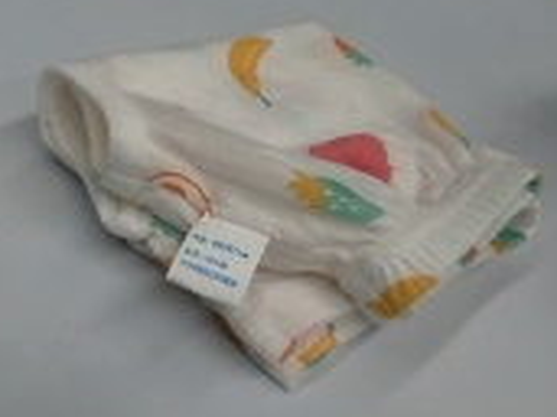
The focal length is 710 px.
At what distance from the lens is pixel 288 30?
32.0cm

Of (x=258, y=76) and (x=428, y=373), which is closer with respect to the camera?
(x=428, y=373)

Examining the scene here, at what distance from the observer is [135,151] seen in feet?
0.668

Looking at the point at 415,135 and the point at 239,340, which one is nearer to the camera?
the point at 239,340

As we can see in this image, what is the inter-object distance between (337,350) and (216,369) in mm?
39

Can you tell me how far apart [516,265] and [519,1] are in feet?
0.925

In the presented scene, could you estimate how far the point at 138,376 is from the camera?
180 millimetres

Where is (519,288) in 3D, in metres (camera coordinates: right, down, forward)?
(0.083, 0.029, 0.258)

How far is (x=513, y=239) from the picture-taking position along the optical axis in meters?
0.261

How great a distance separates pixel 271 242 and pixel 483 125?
17.8 cm

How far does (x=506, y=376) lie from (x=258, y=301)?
8.2 centimetres

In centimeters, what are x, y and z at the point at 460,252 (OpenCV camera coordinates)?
(5.4, 1.4, 22.1)

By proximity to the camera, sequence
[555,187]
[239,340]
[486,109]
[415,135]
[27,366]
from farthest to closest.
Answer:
[486,109]
[555,187]
[415,135]
[239,340]
[27,366]

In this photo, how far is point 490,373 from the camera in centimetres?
22.0

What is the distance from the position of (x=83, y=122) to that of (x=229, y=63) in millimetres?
80

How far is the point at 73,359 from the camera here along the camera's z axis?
17.7cm

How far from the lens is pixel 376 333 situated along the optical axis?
215 mm

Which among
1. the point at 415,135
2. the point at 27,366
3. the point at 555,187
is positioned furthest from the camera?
the point at 555,187

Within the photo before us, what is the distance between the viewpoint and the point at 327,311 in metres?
0.213

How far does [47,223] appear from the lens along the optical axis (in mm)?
212

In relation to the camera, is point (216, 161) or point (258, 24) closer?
point (216, 161)

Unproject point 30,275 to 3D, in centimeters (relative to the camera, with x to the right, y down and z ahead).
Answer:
(-7.1, 1.9, 19.5)

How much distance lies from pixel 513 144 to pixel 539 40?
14.2cm
